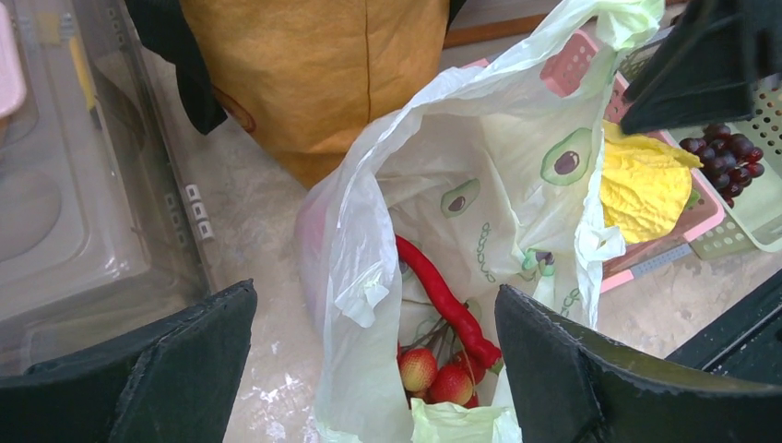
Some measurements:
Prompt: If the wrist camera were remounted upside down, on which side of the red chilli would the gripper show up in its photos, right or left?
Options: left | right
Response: right

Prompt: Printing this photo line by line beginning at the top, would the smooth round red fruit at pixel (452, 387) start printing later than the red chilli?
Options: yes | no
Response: yes

